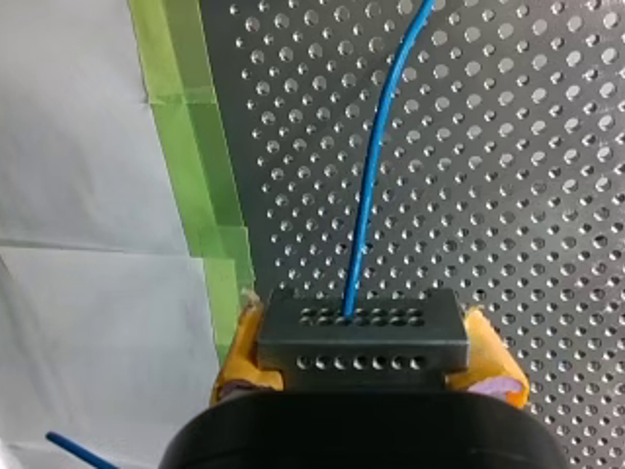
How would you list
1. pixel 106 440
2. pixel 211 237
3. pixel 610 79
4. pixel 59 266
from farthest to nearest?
pixel 106 440 > pixel 59 266 > pixel 211 237 > pixel 610 79

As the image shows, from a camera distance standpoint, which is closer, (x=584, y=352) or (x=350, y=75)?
(x=350, y=75)

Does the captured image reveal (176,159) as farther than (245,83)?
Yes

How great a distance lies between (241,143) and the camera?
425 mm

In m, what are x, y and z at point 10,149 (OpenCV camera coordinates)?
(-0.236, -0.066, 0.482)

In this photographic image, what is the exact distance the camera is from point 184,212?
45.9 centimetres

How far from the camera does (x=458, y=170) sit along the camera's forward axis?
0.39 m

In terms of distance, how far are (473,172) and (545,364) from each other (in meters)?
0.16

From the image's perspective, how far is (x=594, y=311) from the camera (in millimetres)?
407

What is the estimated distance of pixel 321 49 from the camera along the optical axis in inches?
15.20

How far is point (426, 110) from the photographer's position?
15.10 inches

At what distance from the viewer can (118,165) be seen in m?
0.46

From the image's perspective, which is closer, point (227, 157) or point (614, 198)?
point (614, 198)

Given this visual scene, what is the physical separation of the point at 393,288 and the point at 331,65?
0.548ft

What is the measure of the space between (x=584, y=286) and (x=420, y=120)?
16.4cm

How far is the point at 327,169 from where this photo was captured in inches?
16.45

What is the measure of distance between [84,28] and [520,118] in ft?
0.99

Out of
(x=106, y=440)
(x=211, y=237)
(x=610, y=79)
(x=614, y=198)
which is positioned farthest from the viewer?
(x=106, y=440)

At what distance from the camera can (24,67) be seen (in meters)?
0.45

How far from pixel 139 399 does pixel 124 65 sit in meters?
0.31

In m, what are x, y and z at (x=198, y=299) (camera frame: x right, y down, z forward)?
(-0.094, 0.054, 0.490)

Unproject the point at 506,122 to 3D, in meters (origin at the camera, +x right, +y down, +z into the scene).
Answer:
(0.125, -0.072, 0.374)

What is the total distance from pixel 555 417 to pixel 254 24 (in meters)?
0.36
